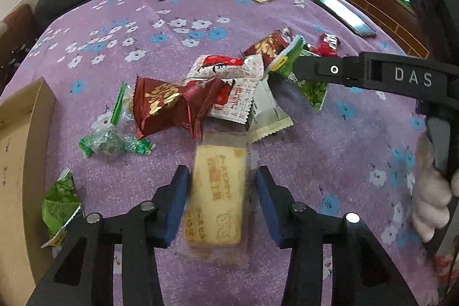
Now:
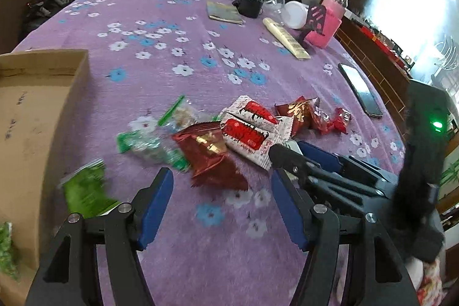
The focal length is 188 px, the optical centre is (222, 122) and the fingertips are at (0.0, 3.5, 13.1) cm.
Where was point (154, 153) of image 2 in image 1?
[110, 145]
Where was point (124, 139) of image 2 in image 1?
[84, 142]
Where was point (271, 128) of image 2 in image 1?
[238, 73]
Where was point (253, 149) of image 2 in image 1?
[220, 104]
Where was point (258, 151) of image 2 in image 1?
[226, 104]
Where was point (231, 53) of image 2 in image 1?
[184, 21]
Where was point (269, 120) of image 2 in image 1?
[233, 64]
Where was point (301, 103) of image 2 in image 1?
[267, 37]
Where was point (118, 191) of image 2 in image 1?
[92, 195]
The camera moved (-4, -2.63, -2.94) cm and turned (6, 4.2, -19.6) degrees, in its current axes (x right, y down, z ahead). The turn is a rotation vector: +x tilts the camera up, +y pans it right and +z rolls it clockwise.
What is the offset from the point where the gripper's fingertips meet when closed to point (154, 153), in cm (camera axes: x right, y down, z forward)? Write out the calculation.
Same point in image 1: (110, 145)
Lens distortion: too large to triangulate
Estimated depth ~ 14.6 cm
Right of the camera ~ -5.6 cm
Down from the camera ~ 2.6 cm
From the fingertips = (right, down, depth) - fingertips = (-5.6, 2.6, 14.6) - (0.0, 3.5, 13.1) = (-5.6, -0.9, 1.5) cm
Is that point where the fingertips would close? no
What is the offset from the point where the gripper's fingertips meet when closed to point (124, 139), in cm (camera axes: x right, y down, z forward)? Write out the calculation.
Same point in image 1: (84, 142)
Lens distortion: too large to triangulate
Estimated depth ~ 14.4 cm
Right of the camera ~ -8.3 cm
Down from the camera ~ 1.5 cm
From the fingertips = (right, down, depth) - fingertips = (-8.3, 1.5, 14.4) - (0.0, 3.5, 13.1) = (-8.3, -2.0, 1.3) cm
Is that point where the fingertips would close? no
